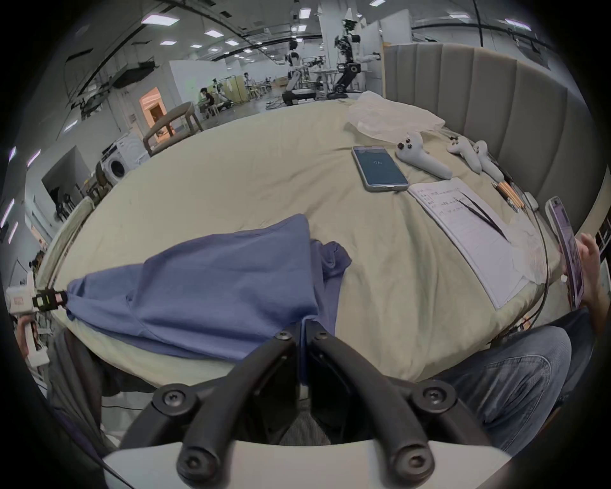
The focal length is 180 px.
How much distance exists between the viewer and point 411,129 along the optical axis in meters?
0.335

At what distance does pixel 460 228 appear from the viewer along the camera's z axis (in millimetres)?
187

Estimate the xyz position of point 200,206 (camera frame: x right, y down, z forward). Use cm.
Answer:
(-19.3, -7.1, 29.4)

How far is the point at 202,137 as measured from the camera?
0.717 metres

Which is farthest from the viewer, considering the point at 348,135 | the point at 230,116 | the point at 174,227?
the point at 230,116

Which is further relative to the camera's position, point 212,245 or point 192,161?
point 192,161

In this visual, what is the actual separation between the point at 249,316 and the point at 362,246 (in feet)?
0.450

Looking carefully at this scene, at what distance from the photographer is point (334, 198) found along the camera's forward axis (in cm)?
25.2

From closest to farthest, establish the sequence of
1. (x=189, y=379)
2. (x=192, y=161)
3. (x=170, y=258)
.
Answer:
(x=189, y=379) → (x=170, y=258) → (x=192, y=161)

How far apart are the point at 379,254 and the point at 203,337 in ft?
0.638

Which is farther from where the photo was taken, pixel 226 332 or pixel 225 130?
pixel 225 130

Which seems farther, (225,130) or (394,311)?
(225,130)

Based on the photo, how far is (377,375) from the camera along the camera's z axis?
0.178 ft

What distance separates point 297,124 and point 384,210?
471mm

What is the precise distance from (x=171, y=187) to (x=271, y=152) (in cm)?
29.0

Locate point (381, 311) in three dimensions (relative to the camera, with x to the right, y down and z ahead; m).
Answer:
(0.069, 0.060, 0.149)

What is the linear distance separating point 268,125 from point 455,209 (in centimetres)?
63.4

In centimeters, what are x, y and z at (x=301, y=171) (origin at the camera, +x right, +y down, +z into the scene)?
(-0.7, -13.4, 31.2)

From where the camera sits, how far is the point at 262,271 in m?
0.159

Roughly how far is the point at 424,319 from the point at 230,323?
17.2cm

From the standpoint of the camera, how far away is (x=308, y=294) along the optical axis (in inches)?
5.16

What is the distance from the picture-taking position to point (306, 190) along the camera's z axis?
0.893 feet

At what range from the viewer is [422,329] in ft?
0.426
